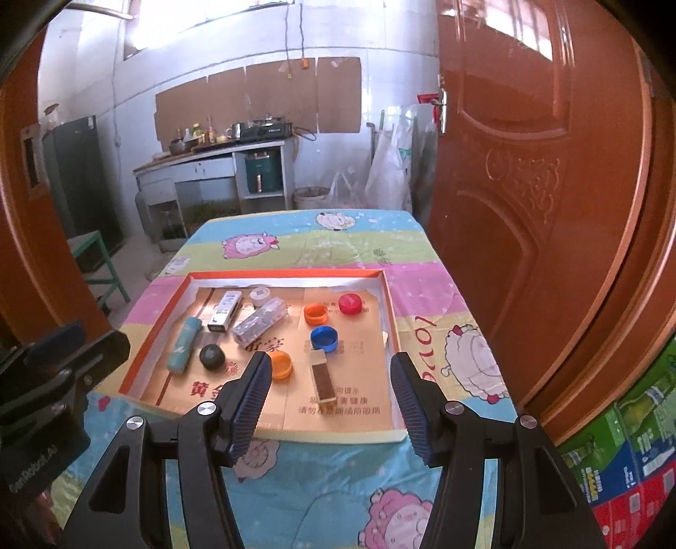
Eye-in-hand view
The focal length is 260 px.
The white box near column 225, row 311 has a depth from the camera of 32.4 centimeters.
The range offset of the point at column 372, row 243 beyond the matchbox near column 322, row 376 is 25.6 centimeters.
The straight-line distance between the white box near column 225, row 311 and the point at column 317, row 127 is 192.4 centimeters.
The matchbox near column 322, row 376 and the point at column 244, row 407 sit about 16.8 centimeters from each other.
